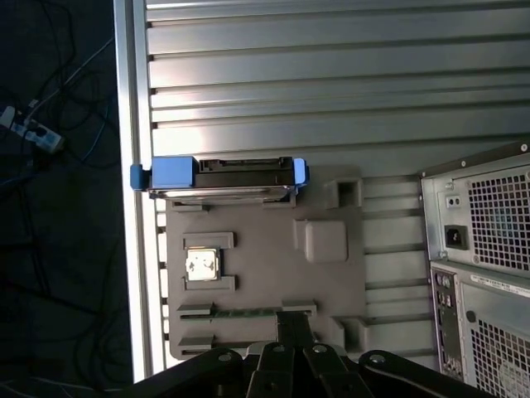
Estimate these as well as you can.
With two side-by-side cameras at this spot, which would have the bigger pixel offset between views: the power strip or the disk?
Answer:
the disk
Measuring horizontal pixel position from the image's left edge, is the power strip nearer to that edge than the memory module?
Answer:
yes
Suppose you stand behind the camera facing the same way. Which shoulder, left or right, is the power strip closer to?
Answer:
left
Subtracting the camera distance of the processor chip @ (x=202, y=265) from that of the power strip, is the result negative or positive?
Answer:
positive
A gripper starting at the camera moves straight at a fixed speed. Which of the disk or the memory module takes more time to reach?
Answer:
the memory module
